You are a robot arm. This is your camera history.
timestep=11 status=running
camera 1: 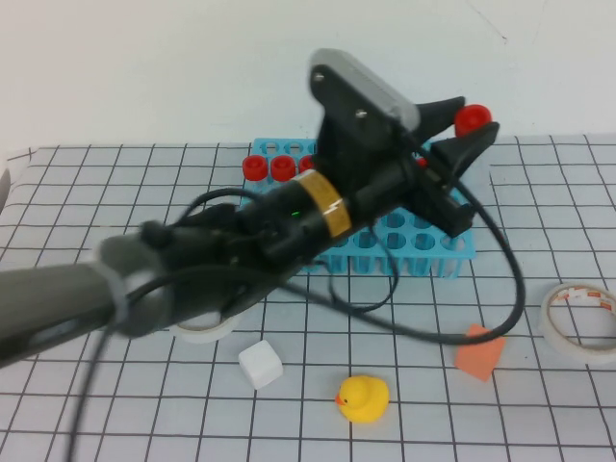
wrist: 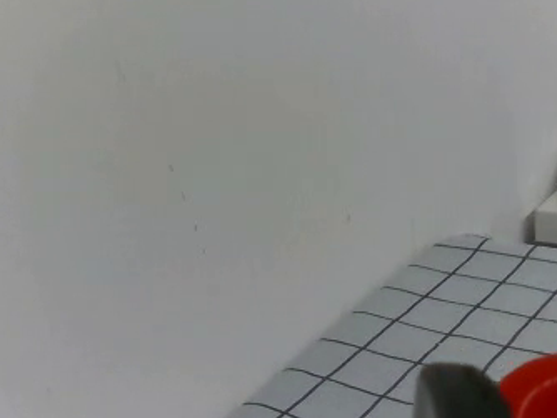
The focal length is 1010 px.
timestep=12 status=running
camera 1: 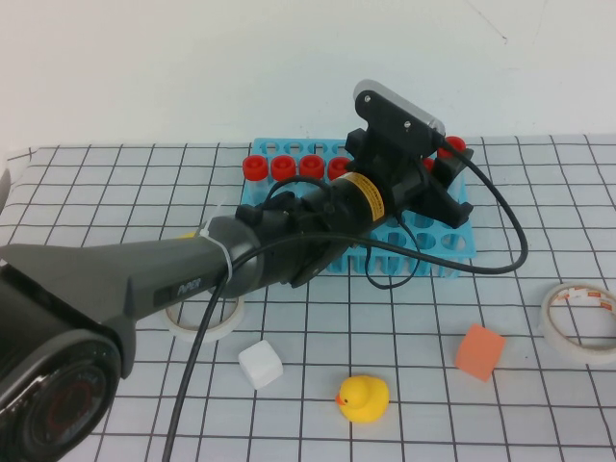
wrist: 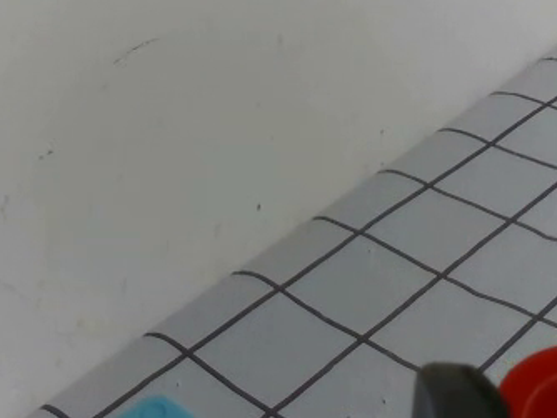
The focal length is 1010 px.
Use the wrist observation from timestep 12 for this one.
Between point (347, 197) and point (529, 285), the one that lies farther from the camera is point (347, 197).
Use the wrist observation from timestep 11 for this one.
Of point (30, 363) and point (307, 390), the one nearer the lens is point (30, 363).
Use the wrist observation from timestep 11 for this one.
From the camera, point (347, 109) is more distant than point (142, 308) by 0.16 meters.
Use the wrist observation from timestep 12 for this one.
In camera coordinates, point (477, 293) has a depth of 0.39 meters.
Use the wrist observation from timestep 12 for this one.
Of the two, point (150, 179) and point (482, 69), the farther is point (482, 69).
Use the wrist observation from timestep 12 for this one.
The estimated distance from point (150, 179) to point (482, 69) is 0.23 meters.
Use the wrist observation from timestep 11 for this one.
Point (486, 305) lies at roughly 0.77 meters from the camera.
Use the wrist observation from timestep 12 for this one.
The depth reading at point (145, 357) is 0.36 meters.
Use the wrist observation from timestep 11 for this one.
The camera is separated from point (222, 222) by 0.59 meters.
